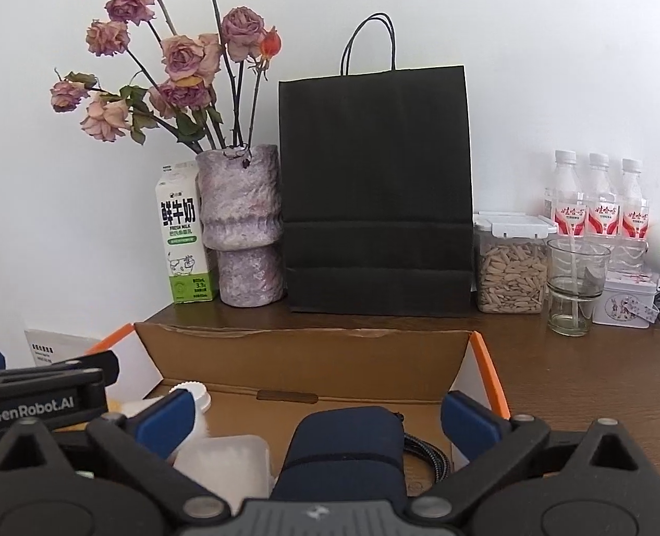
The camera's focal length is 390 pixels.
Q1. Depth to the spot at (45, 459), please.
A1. That's 57 millimeters.

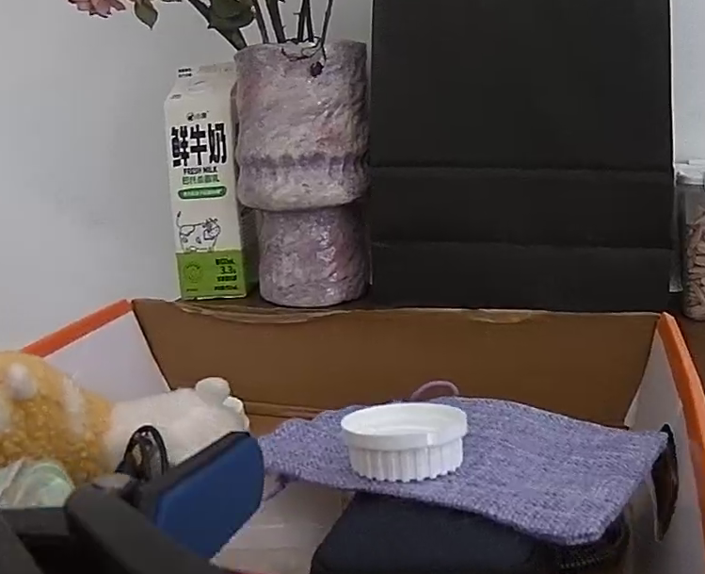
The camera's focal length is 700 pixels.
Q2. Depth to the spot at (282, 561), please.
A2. That's 220 millimeters.

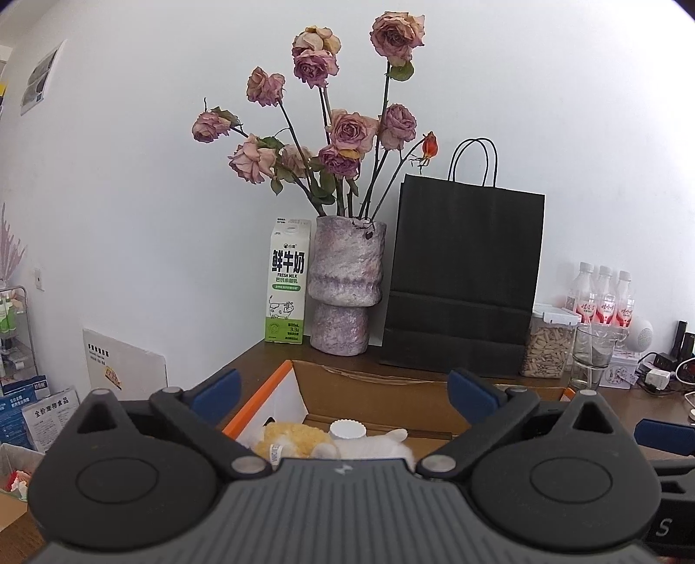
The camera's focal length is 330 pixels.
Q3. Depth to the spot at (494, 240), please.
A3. That's 503 millimeters.

